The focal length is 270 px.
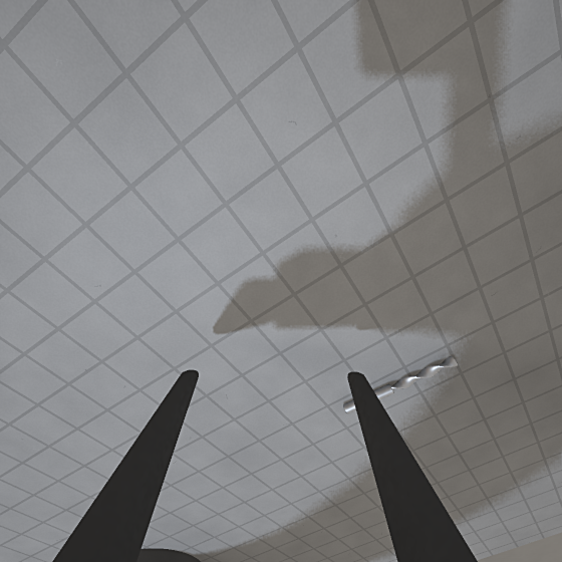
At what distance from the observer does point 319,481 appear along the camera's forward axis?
7.89 inches

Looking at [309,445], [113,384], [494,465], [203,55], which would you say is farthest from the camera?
[494,465]

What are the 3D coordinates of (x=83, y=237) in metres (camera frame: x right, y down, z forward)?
(-0.083, -0.018, 0.112)

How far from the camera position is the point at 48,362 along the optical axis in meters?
0.139

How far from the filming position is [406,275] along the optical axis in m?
0.130

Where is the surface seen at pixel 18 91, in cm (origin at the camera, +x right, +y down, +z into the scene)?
(-8.9, -6.4, 9.0)

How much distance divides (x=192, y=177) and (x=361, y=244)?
77 millimetres

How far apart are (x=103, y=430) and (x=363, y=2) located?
238mm

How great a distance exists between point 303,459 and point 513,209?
192 millimetres

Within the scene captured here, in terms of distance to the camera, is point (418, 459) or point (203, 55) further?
point (418, 459)

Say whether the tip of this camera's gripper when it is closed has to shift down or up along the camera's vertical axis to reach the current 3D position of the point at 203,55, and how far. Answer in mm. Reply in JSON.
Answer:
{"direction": "up", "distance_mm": 116}

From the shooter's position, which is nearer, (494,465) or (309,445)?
(309,445)

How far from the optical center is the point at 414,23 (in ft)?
0.291

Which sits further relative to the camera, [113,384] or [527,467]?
[527,467]

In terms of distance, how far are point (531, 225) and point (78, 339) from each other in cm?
22.3

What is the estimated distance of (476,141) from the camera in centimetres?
10.5

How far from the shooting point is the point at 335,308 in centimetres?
13.5

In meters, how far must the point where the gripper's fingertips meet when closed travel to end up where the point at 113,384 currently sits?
0.097

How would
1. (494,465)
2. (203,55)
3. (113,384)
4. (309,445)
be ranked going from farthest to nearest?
(494,465), (309,445), (113,384), (203,55)

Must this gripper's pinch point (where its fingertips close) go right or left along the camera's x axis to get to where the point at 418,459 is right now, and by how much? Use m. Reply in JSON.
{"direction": "right", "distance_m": 0.104}

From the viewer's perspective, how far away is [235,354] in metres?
0.144

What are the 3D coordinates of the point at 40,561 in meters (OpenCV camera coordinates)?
(-0.204, 0.238, 0.227)

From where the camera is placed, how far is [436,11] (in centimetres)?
8.8

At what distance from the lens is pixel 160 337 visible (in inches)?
5.37

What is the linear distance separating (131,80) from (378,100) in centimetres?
8.7

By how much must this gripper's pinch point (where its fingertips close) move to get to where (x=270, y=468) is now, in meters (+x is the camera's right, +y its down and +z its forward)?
(-0.004, 0.092, 0.075)

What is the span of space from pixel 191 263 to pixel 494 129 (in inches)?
5.30
